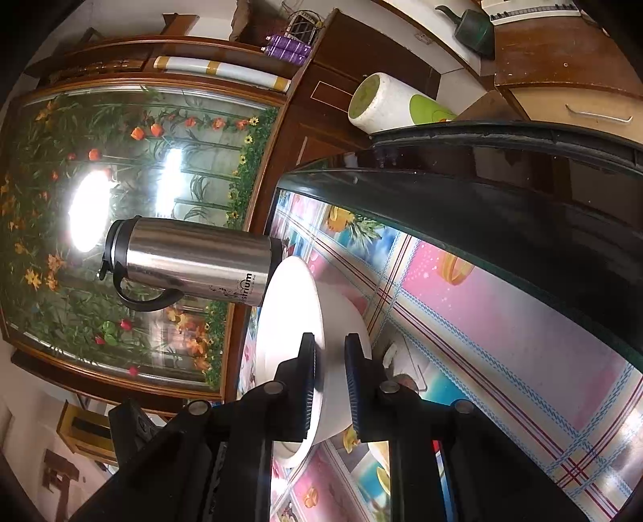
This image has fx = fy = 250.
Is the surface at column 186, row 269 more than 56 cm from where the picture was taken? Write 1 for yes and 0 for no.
0
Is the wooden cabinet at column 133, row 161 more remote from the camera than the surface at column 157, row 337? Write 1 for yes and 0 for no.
0
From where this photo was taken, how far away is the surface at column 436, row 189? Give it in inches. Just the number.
4.7
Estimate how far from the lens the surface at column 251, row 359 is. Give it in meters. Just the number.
0.486
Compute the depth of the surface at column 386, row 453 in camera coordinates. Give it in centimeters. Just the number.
11.9
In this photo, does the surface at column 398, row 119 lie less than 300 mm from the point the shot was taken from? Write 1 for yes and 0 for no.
0
